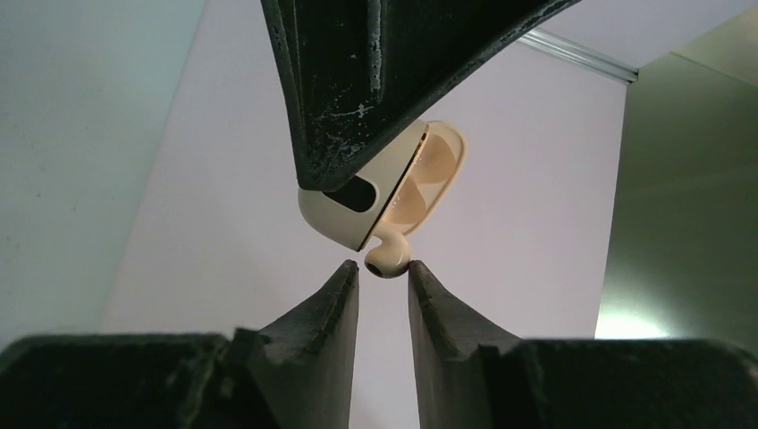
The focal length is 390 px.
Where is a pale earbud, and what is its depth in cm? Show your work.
Location: (388, 258)
Edge pixels: (382, 277), (396, 230)
Size in pixels = sqrt((396 - 382)^2 + (277 - 230)^2) = 49 px
Physical size: about 1.9 cm
Distance from the camera = focal length * physical size / size in pixels = 390 * 1.9 / 49 = 15.1 cm
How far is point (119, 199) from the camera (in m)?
0.578
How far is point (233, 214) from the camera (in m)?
0.691
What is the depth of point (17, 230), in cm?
38.4
